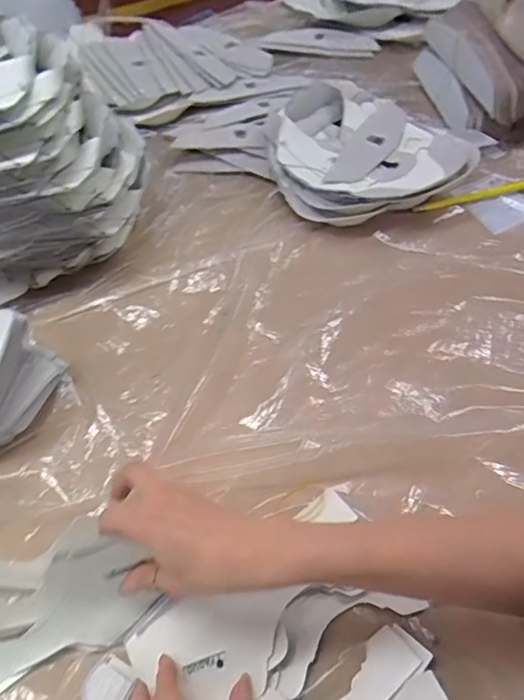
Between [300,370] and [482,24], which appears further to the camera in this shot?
[482,24]

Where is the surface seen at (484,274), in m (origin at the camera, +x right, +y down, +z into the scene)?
(0.236, -0.078, 0.577)

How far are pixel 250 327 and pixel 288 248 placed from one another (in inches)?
4.64

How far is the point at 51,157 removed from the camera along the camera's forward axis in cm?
50.9

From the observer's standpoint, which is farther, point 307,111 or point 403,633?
point 307,111

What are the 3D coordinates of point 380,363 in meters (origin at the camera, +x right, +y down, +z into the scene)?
(0.119, 0.015, 0.538)

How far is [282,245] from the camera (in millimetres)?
623

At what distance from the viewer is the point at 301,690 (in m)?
0.381

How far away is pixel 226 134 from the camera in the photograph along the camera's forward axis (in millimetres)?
747

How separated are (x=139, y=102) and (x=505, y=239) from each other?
537mm

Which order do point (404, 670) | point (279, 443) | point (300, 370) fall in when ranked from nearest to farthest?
point (404, 670) < point (279, 443) < point (300, 370)

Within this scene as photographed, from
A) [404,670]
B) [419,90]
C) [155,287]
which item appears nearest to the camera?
[404,670]

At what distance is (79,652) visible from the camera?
1.322ft

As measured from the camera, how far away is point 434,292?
576 mm

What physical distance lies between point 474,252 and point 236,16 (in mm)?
623

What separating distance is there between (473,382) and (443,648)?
9.47 inches

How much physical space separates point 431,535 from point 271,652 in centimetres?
16.0

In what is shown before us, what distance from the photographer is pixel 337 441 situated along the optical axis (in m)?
0.478

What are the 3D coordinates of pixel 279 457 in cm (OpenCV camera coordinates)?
(1.6, 9.7, 47.2)

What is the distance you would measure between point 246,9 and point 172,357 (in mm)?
698

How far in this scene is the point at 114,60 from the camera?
2.780 feet

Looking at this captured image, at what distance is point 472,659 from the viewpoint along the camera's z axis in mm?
391

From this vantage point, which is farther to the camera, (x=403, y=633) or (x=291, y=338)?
(x=291, y=338)
